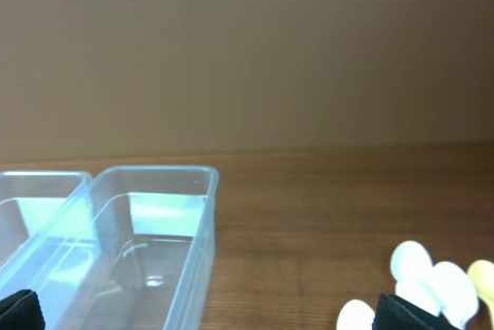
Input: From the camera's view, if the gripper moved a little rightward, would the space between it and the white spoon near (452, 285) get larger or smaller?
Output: smaller
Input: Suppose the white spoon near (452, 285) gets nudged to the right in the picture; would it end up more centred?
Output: no
